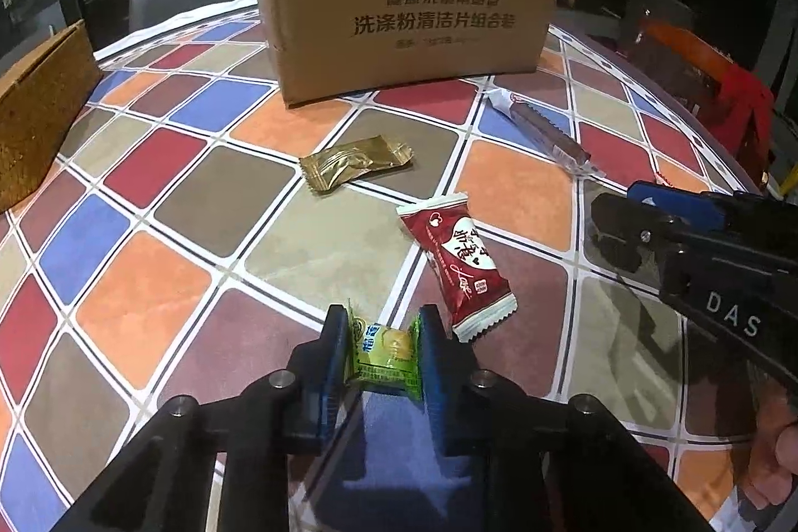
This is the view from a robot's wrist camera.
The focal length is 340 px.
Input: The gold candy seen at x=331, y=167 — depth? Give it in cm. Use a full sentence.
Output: Seen from the camera, the gold candy seen at x=331, y=167 lies at a depth of 18cm.
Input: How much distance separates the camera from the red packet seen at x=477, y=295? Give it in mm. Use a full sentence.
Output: The z-distance from the camera to the red packet seen at x=477, y=295 is 125mm.
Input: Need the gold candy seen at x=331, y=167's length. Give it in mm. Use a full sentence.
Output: In real life, the gold candy seen at x=331, y=167 is about 58mm long.
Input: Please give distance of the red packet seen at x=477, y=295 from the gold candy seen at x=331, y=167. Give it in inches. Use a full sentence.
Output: The red packet seen at x=477, y=295 and the gold candy seen at x=331, y=167 sit about 4in from each other.
